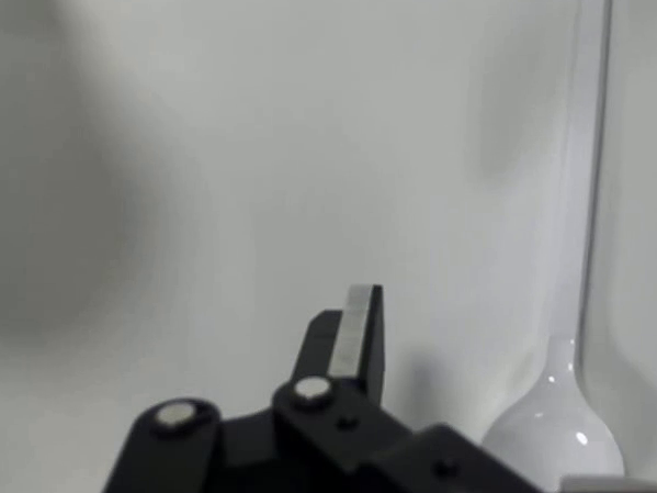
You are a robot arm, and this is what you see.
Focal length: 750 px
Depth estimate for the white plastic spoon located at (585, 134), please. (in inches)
6.5 inches
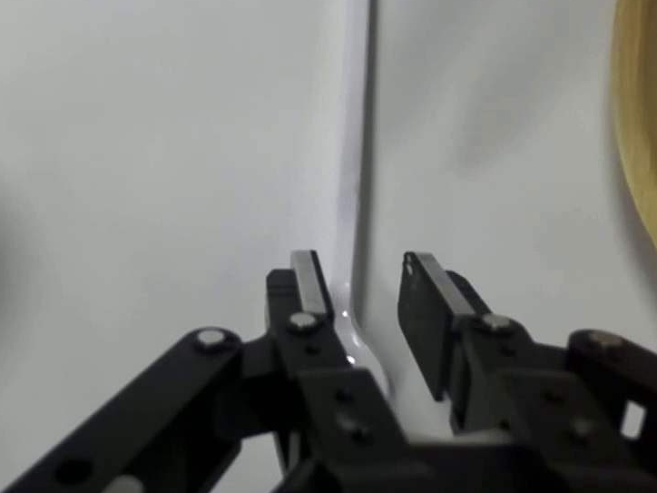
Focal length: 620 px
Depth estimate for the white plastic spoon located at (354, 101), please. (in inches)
7.6 inches
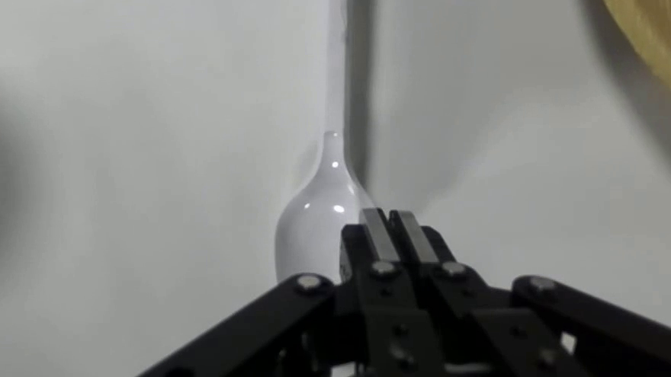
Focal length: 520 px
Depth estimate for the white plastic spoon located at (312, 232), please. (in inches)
7.1 inches
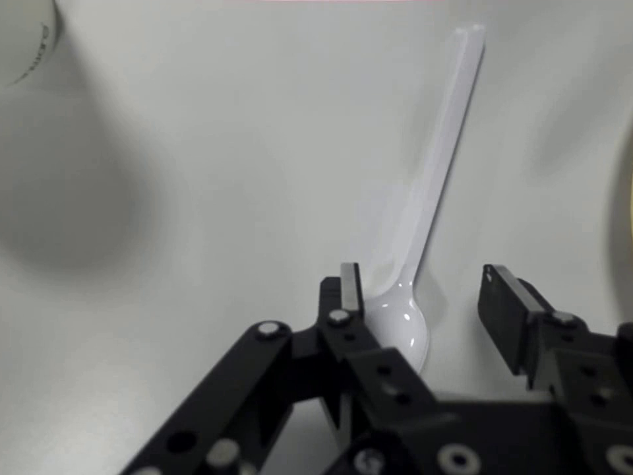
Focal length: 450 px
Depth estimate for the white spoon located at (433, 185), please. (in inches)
7.4 inches
